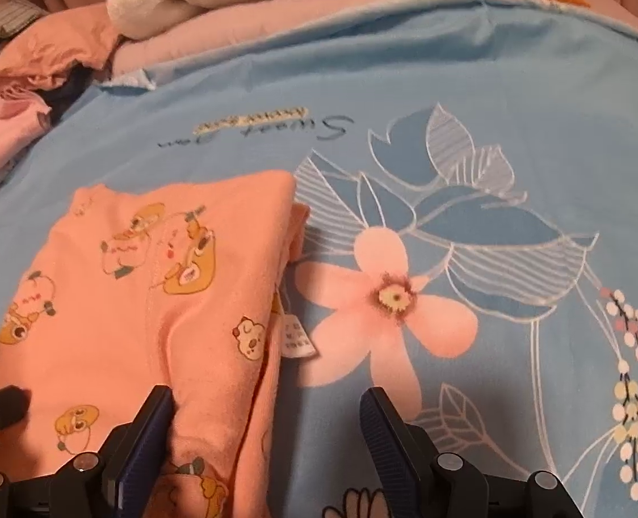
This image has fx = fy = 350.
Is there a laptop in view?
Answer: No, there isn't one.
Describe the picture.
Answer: A black two-fingered gripper is over a folded orange-pink garment with cartoon prints, lying on a blue floral sheet with more fabric items behind it.
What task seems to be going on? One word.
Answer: Folding
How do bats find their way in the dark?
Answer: Many bats use echolocation, making calls and listening for the echoes.
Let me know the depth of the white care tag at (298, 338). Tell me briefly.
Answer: About 143 millimetres from the camera.
